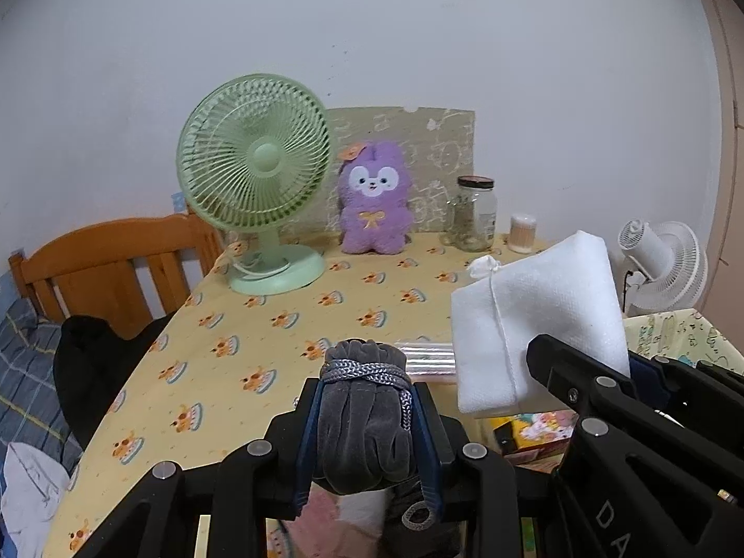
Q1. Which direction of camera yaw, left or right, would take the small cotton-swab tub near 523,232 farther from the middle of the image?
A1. Left

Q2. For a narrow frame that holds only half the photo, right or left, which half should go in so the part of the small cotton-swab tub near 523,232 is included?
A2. Right

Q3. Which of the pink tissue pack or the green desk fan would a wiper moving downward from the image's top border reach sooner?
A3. The green desk fan

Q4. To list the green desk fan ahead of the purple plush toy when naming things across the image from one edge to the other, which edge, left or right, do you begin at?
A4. Left

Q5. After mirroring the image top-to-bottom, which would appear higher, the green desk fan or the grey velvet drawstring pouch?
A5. The grey velvet drawstring pouch

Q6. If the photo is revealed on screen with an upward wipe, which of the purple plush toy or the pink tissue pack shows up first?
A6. The pink tissue pack

